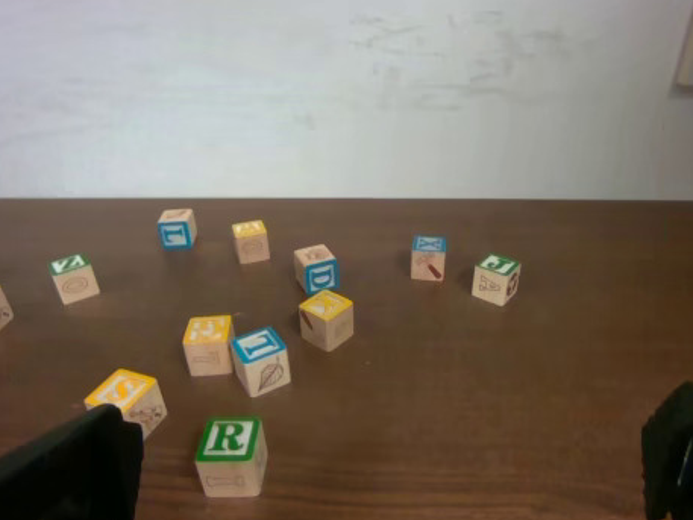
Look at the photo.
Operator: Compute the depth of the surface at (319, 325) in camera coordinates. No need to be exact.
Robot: Around 367 millimeters
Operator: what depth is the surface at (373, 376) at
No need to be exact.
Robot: Around 349 millimeters
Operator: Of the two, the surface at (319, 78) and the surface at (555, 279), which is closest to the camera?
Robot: The surface at (555, 279)
